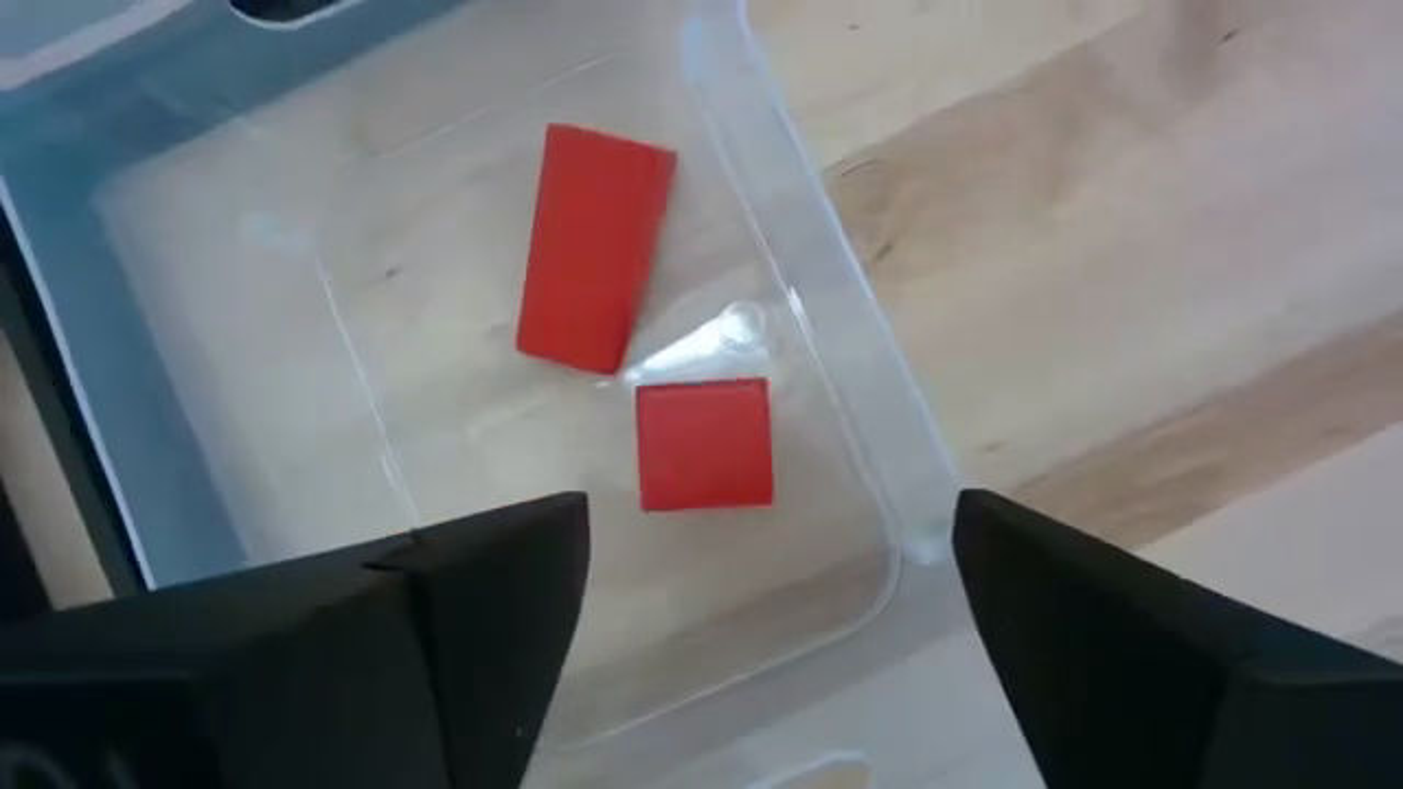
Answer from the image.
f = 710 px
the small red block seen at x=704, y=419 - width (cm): 3.2
